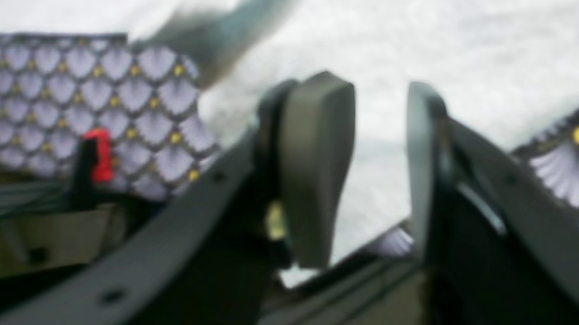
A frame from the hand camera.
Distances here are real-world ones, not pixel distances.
- distance from the spot at pixel x=306, y=311 to the spot at pixel x=391, y=154: 23.6 centimetres
- real distance the spot at pixel x=482, y=196 to the spot at pixel x=488, y=255: 1.0 centimetres
- farther object (the spot at pixel x=482, y=196 | the spot at pixel x=306, y=311): The spot at pixel x=306, y=311
- depth reading for the spot at pixel x=488, y=255: 7.4 centimetres
- nearer of the spot at pixel x=391, y=154 and the spot at pixel x=489, y=263: The spot at pixel x=489, y=263
- the spot at pixel x=65, y=129 vs the spot at pixel x=558, y=62 nearer: The spot at pixel x=558, y=62
